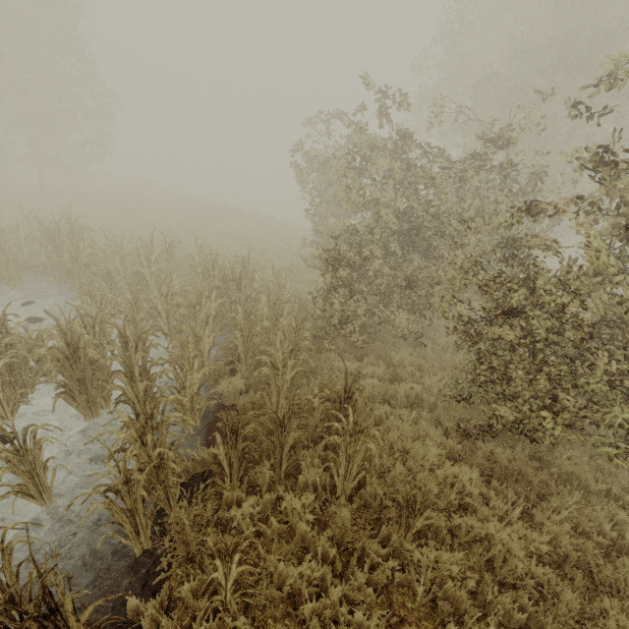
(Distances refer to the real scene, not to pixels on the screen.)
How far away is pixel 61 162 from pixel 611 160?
34.9 metres

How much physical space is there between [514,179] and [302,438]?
7.46 metres

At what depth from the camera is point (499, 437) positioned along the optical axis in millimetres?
5566

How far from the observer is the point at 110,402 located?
581cm

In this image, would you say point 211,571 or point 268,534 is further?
point 268,534

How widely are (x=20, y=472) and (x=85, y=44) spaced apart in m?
27.7

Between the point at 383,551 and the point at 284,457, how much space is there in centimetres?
170

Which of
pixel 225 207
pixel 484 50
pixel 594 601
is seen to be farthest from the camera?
pixel 225 207

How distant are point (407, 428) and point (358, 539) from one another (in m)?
1.94

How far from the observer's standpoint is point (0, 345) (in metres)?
5.22

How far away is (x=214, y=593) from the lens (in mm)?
3445

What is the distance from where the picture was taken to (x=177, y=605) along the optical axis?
332 cm

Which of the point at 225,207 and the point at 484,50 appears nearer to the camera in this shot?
the point at 484,50

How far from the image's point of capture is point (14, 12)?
1986 centimetres

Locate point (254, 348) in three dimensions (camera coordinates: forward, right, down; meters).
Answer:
(7.34, -1.41, 0.79)

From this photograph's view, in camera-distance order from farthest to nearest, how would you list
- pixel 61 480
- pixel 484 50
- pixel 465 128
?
1. pixel 484 50
2. pixel 465 128
3. pixel 61 480

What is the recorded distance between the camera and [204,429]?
554cm

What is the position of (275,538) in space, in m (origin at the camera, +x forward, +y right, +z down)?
(3.81, -0.47, 2.71)

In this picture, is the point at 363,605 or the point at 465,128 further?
the point at 465,128

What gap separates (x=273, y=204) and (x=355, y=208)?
113ft

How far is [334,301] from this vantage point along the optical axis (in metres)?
6.87

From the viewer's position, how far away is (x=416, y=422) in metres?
6.27
